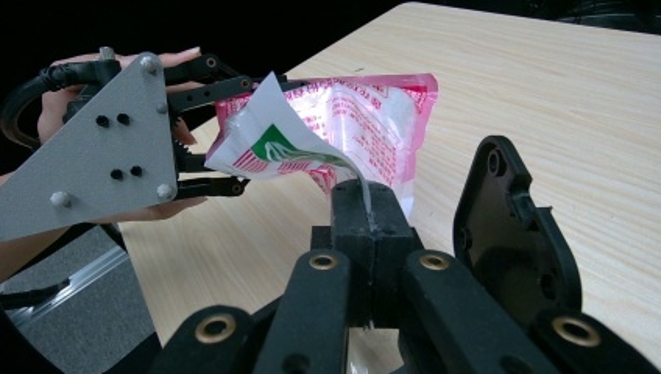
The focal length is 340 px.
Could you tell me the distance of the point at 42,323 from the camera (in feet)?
3.784

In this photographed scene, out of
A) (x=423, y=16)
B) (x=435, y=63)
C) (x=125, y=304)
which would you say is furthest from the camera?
(x=125, y=304)

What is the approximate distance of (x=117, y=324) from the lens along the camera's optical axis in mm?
1077

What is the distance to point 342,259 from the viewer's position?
0.074 metres

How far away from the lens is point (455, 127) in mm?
364

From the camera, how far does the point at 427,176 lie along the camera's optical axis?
328 millimetres

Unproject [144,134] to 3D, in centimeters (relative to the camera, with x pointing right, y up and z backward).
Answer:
(-7.3, 2.0, -13.2)

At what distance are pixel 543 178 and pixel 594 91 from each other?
0.140m

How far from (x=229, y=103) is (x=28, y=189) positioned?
11.4cm

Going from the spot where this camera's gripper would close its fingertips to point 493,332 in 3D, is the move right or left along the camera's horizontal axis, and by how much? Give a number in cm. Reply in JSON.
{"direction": "right", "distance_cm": 1.7}

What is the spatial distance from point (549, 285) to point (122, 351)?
123.3cm

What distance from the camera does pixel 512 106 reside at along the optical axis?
363 millimetres

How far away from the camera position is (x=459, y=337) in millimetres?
52

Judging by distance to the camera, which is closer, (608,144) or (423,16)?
(608,144)

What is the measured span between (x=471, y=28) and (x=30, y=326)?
1577 mm

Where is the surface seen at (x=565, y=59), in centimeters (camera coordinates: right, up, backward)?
(27.6, 14.9, -39.5)

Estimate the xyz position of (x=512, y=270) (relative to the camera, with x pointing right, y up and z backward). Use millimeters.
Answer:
(62, -28, -115)

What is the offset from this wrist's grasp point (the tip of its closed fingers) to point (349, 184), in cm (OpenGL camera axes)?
(-0.2, 0.7, -0.8)

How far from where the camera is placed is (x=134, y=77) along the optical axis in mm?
128

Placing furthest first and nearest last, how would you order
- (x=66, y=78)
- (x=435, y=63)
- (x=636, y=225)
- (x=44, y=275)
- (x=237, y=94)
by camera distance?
(x=44, y=275), (x=435, y=63), (x=636, y=225), (x=237, y=94), (x=66, y=78)

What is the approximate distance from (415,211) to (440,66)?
24.4 centimetres

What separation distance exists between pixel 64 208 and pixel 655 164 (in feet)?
1.294

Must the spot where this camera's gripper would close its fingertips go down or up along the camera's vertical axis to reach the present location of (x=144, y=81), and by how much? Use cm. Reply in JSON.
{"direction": "up", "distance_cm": 4.7}

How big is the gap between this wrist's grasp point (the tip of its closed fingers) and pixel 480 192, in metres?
0.061

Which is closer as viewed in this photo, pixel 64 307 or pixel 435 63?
pixel 435 63

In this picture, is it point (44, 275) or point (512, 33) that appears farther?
point (44, 275)

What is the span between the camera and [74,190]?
124mm
